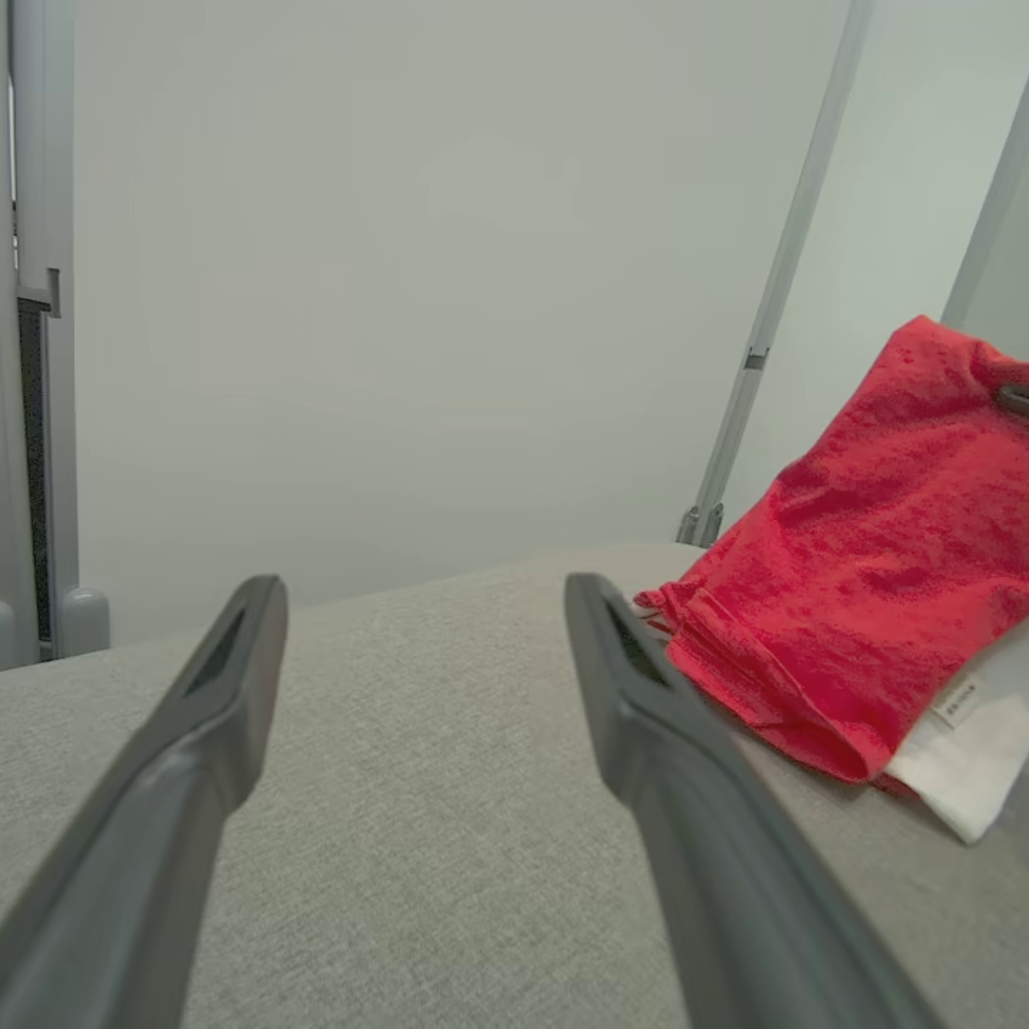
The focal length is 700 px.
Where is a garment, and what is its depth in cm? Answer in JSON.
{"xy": [945, 512], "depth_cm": 31.6}
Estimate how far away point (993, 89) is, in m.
0.975
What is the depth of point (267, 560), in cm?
71.5
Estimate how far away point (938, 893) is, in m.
0.264
